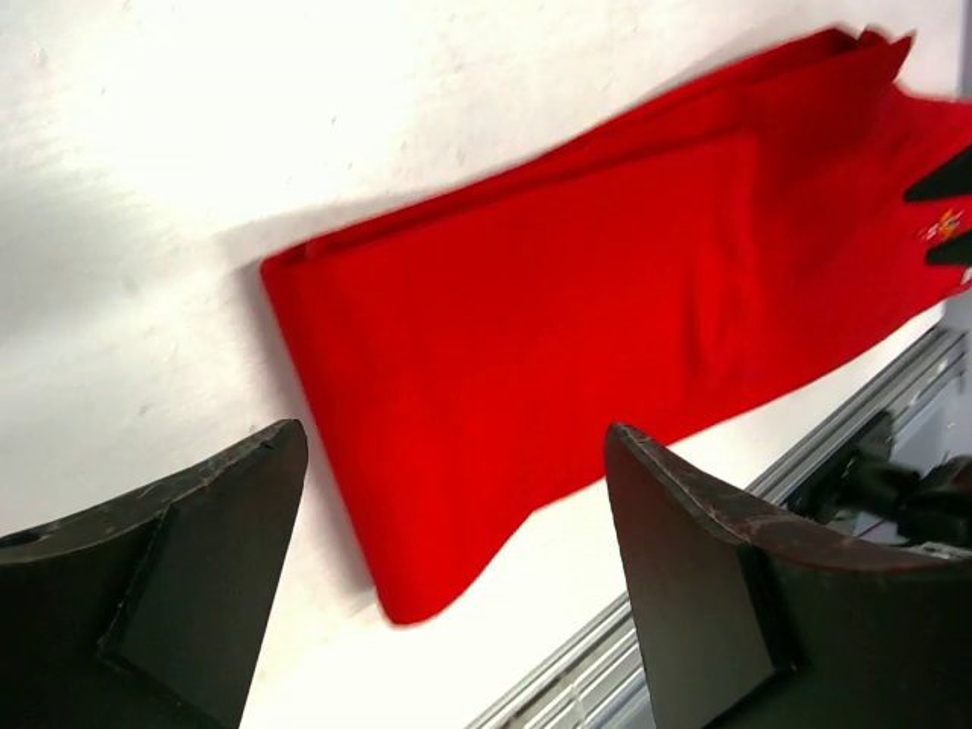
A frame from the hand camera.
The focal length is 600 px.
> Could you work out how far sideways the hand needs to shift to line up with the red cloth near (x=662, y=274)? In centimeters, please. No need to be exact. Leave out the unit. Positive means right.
+13
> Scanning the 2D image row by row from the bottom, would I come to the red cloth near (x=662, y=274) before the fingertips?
no
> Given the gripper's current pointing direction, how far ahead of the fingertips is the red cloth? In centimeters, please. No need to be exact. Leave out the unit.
22
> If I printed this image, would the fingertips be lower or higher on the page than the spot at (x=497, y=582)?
higher
